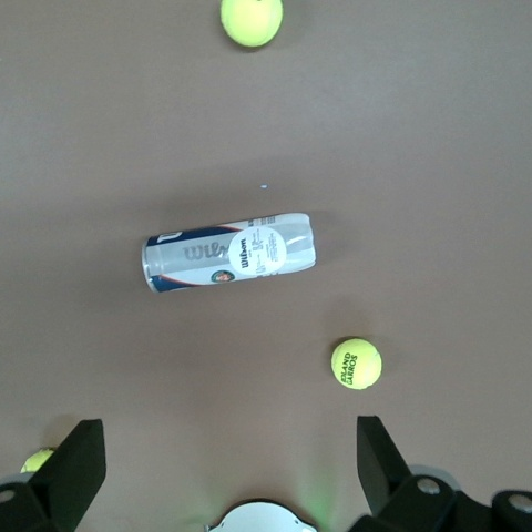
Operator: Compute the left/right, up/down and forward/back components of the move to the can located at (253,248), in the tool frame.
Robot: right by 0.3 in, up by 1.6 in and forward by 14.2 in
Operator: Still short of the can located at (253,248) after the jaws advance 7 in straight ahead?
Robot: yes
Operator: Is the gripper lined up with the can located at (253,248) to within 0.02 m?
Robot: no
